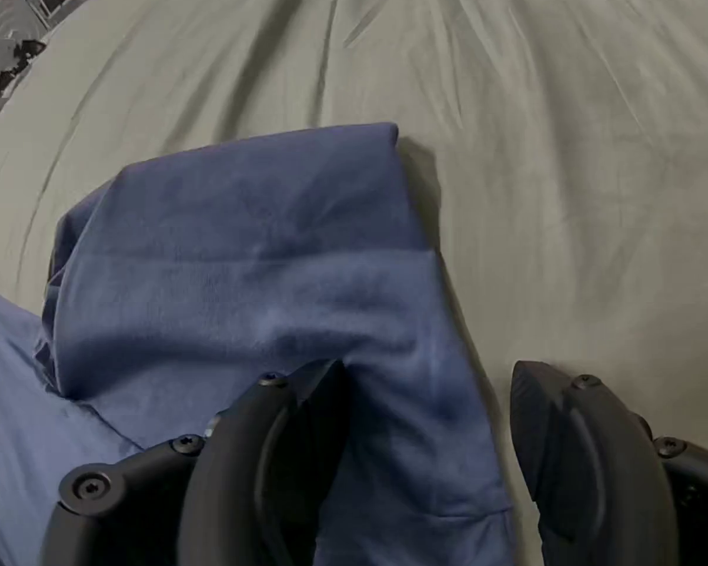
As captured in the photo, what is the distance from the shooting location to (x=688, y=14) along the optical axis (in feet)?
0.318

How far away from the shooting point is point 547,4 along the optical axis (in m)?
0.127

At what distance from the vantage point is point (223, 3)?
20.2 centimetres

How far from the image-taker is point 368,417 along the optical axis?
0.115 m

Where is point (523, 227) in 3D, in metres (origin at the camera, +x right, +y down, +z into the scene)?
(0.059, -0.018, 0.105)

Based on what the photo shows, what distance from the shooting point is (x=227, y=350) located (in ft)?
0.430

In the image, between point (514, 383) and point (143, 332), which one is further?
point (143, 332)

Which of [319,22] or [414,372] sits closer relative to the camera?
[414,372]

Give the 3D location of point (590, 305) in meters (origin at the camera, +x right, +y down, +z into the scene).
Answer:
(0.078, 0.010, 0.093)

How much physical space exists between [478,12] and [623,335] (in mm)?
182

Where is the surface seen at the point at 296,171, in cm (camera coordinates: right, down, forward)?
(-2.4, -4.3, 12.7)

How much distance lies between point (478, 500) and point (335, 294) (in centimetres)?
8.6

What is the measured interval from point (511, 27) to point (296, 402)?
197 mm

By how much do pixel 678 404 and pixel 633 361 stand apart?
0.092 ft

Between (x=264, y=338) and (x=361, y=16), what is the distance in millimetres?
180

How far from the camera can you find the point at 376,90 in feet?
0.443

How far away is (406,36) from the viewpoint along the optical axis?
0.141 meters

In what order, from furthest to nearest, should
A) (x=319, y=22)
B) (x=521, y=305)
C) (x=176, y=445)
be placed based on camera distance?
(x=319, y=22) → (x=521, y=305) → (x=176, y=445)

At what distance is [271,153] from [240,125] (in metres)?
0.037

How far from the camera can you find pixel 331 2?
0.541 ft

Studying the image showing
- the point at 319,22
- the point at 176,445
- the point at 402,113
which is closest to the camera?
the point at 176,445

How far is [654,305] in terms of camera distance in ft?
0.282

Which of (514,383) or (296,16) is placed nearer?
(514,383)
